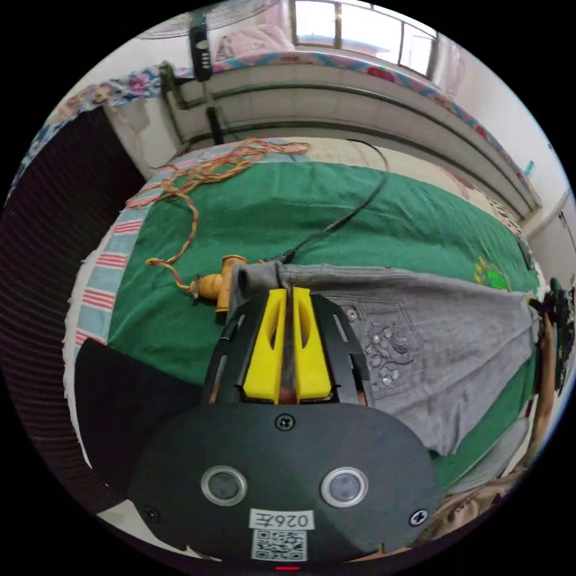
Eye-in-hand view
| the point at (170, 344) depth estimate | 20.4 centimetres |
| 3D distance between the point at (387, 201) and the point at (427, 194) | 15.8 centimetres |
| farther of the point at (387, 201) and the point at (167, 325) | the point at (387, 201) |
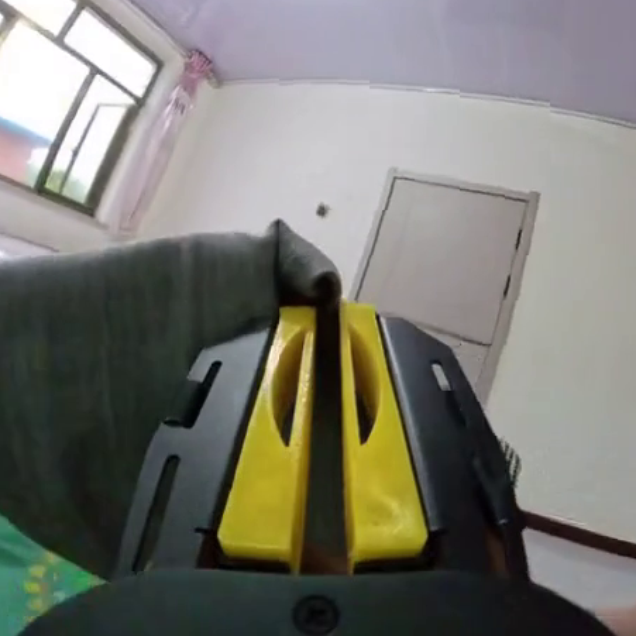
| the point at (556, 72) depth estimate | 223.1 centimetres |
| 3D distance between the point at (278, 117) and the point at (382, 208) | 146.2 centimetres |
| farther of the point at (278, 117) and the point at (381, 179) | the point at (278, 117) |
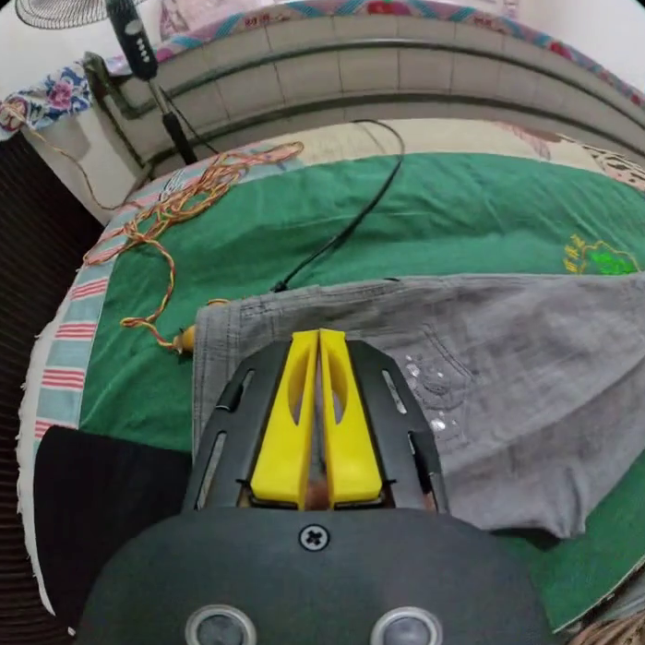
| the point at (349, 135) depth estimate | 49.1 centimetres |
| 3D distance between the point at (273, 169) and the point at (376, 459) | 53.6 centimetres |
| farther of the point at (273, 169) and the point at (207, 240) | the point at (273, 169) |
